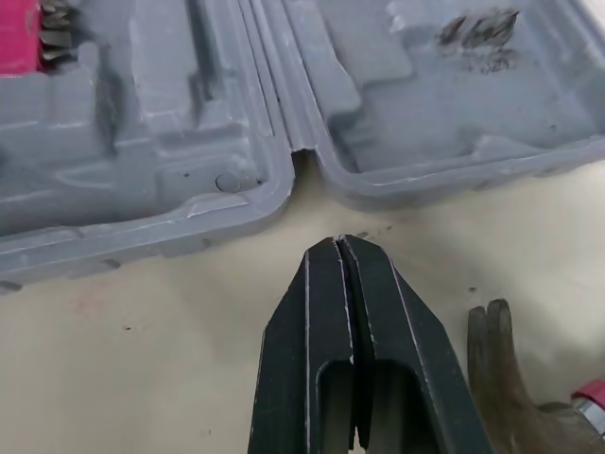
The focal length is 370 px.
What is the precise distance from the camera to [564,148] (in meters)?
0.126

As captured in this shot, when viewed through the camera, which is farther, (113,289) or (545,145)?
(545,145)

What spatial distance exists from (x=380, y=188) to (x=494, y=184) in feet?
0.158

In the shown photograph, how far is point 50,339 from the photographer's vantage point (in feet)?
0.332

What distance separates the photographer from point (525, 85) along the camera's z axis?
0.148 meters

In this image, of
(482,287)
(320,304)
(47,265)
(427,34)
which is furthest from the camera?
(427,34)

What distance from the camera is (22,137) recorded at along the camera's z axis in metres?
0.106

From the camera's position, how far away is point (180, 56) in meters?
0.124

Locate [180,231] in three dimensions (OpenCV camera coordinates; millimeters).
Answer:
(-33, 1, 100)

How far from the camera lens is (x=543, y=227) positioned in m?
0.128

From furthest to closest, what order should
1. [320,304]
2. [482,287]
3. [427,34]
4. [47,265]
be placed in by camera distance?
[427,34]
[482,287]
[47,265]
[320,304]

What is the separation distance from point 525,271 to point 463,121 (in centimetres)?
5.8

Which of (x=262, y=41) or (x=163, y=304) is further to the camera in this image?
(x=262, y=41)

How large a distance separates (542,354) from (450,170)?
0.062 metres

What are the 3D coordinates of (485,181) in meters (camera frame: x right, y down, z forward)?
(0.059, -0.015, 0.120)

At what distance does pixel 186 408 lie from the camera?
9.9cm

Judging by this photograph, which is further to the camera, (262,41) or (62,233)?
(262,41)

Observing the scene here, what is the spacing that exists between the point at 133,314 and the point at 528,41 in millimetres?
184

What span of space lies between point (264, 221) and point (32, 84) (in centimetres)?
8.3

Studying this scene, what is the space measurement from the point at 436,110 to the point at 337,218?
0.192ft

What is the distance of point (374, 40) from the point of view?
141 mm

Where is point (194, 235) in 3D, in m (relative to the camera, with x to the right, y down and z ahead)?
(-0.030, 0.002, 0.101)

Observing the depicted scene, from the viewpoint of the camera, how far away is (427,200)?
122 mm
